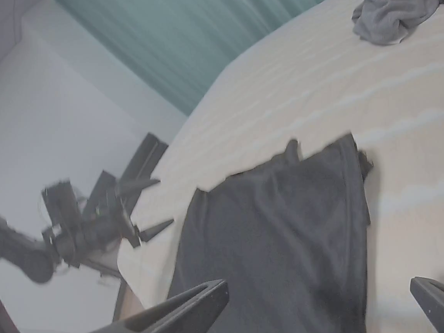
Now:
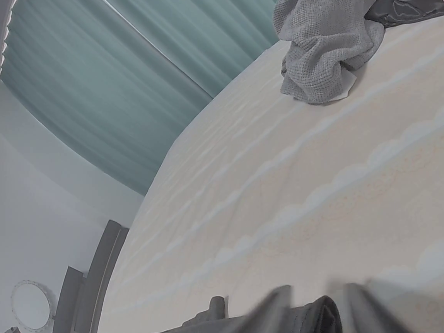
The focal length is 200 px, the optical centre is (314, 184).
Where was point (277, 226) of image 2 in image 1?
[340, 103]
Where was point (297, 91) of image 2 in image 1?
[365, 33]
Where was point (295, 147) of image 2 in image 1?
[358, 67]
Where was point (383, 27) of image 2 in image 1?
[438, 3]
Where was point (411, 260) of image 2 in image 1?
[413, 114]
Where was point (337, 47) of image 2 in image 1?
[399, 10]
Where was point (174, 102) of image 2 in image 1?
[232, 30]
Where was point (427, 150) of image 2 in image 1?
[435, 74]
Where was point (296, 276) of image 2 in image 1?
[350, 123]
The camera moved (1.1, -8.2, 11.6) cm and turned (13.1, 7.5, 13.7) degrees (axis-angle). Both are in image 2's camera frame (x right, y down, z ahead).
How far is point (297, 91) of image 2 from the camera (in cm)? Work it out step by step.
In image 1: (365, 33)
Lens distortion: too large to triangulate
Depth ≈ 22.9 cm
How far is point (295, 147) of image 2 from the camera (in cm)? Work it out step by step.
In image 1: (358, 67)
Lens distortion: too large to triangulate
Depth ≈ 20.4 cm
